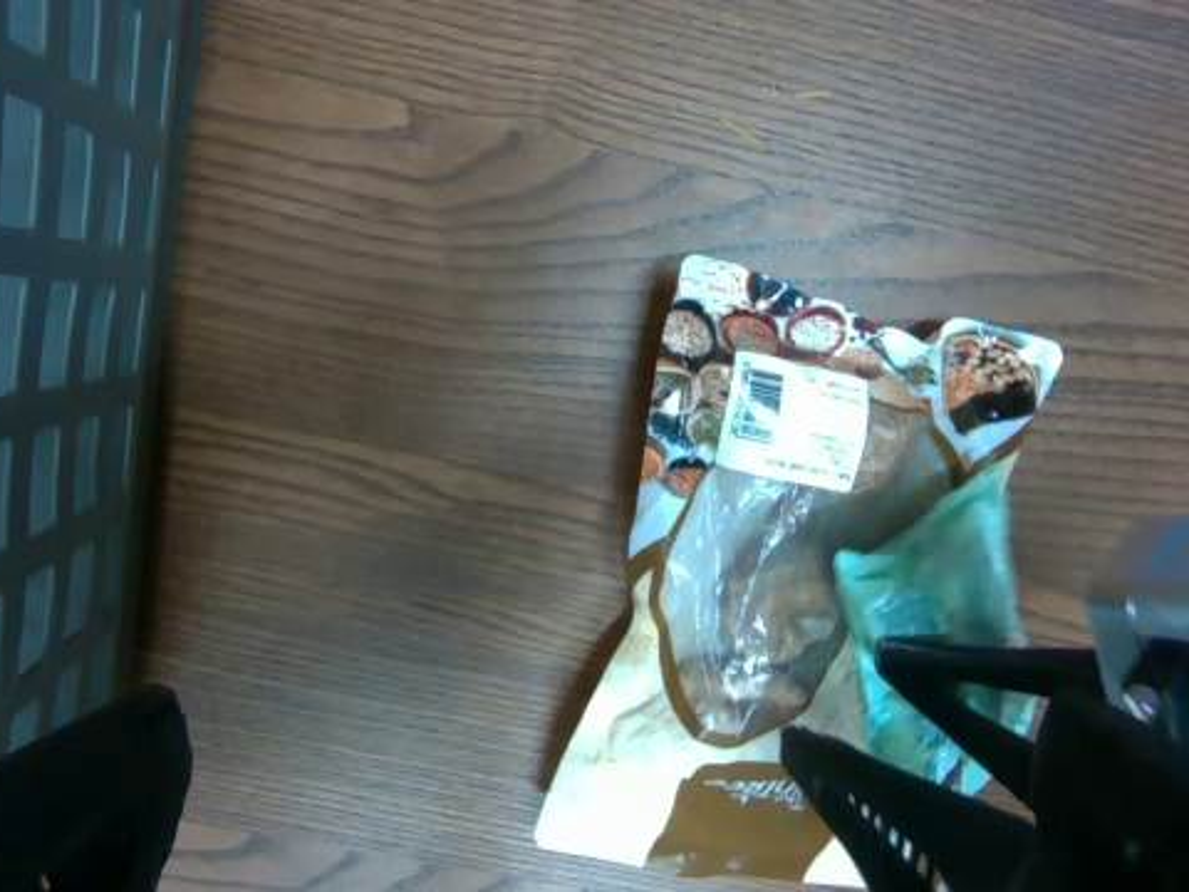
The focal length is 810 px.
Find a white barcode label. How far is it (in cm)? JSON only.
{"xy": [791, 437], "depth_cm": 27.5}
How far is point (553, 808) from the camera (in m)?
0.32
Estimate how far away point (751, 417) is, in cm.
27.2
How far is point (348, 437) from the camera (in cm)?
29.8
